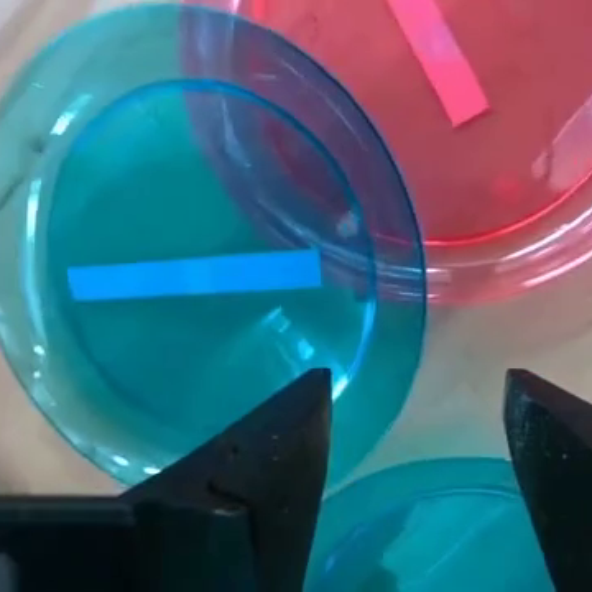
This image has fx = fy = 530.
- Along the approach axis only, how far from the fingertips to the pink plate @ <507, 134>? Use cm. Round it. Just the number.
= 7
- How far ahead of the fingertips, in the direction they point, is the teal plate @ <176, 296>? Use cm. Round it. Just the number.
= 7
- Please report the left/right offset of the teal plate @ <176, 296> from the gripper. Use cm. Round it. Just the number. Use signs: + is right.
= -8
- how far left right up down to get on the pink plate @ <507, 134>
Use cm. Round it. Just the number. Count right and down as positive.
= 3, -5
